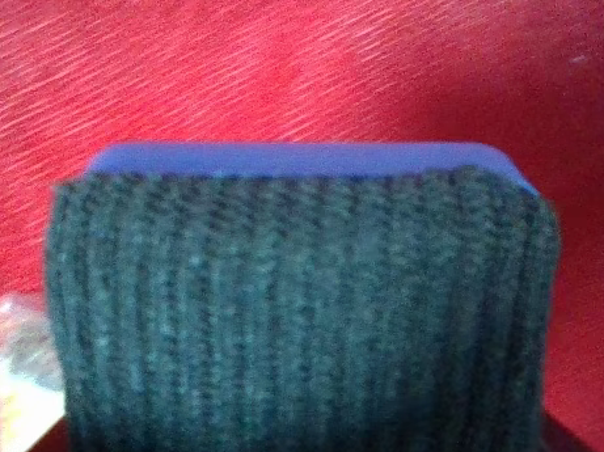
Prompt: Is the spot at (295, 422) less than 0.033 m out from the lens? Yes or no?
Response: no

Prompt: Quick one: depth of the spot at (193, 427) in m?
Response: 0.080 m

Prompt: Are the camera and the spot at (395, 18) separated by more than 0.1 m? Yes or no?
Response: yes

